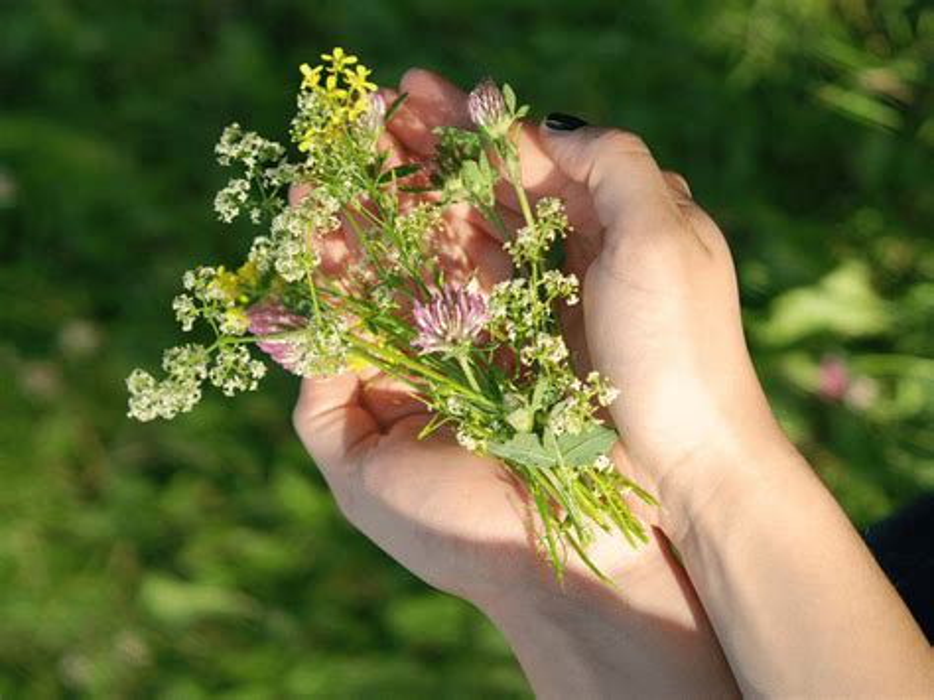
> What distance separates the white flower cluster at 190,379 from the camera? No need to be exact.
53 cm
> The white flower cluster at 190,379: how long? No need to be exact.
4 cm
